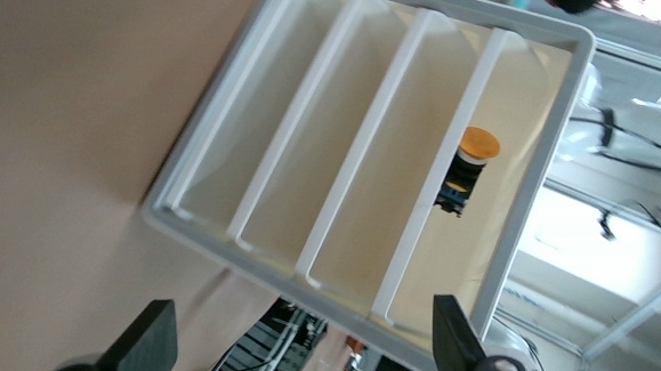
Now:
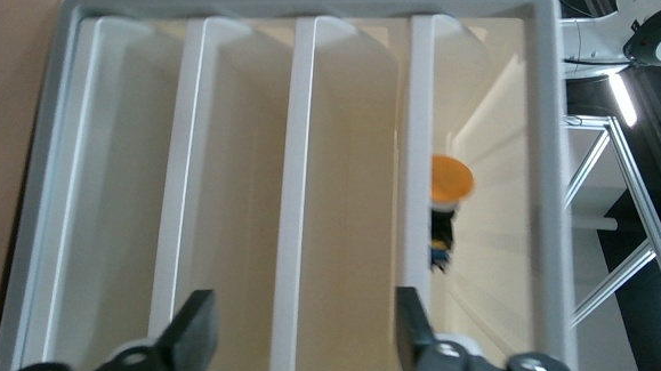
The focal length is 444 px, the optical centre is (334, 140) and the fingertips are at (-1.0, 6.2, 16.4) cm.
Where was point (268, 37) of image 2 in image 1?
[397, 17]
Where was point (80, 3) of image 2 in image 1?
out of view
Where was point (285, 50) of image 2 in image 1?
[404, 30]
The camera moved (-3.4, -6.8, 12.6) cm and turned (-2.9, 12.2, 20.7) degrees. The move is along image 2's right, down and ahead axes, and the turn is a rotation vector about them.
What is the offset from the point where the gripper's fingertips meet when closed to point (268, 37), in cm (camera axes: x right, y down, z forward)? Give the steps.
Same point in image 1: (397, 17)
Lens distortion: small
Corrected for the turn = (397, 17) rotated by (2.9, -12.2, -20.7) degrees = (252, -5)
Disparity in y = -5 - 37 = -42 px
Pixels from centre = -5 - 140 = -145 px
Depth = (focal length * move down - pixels from centre * move ahead) / disparity = (444 * (-6.8) - (-145) * 12.6) / (-42) = (-3019.2 - (-1827)) / (-42) = -1192.2 / (-42) = 28.4 cm
Right of the camera = (x - centre x) * depth / focal length = (268 - 334) * 28.4 / 444 = -4.2 cm
Down from the camera = (y - centre y) * depth / focal length = (37 - 140) * 28.4 / 444 = -6.6 cm
From the fingertips = (right, down, depth) - fingertips = (-4.2, -6.6, 28.4) - (-1.0, 6.2, 16.4) = (-3.2, -12.8, 12.0) cm
Between the fingers? no
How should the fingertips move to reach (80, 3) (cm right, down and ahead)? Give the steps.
Same point in image 1: out of view, so can't triangulate
Depth by eye: about 26.6 cm
Right of the camera: about -15.4 cm
Down from the camera: about -8.3 cm
From the fingertips = (right, down, depth) - fingertips = (-15.4, -8.3, 26.6) - (-1.0, 6.2, 16.4) = (-14.4, -14.5, 10.2) cm
Between the fingers? no
